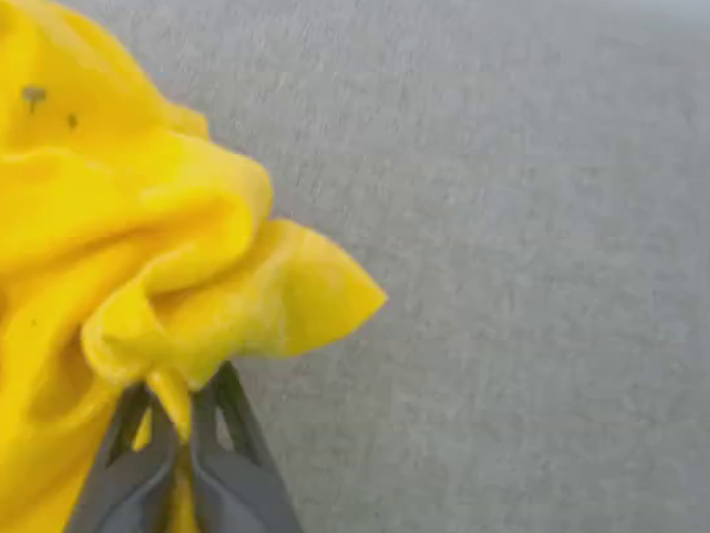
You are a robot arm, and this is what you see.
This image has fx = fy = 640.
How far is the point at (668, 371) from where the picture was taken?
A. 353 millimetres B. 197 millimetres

B

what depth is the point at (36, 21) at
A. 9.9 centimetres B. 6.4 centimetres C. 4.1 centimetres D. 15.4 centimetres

A

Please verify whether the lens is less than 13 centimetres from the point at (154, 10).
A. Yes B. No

B

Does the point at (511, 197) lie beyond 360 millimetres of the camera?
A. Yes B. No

B

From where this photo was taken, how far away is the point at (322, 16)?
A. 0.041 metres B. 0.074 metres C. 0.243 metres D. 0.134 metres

C

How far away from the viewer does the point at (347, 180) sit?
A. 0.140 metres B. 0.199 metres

B

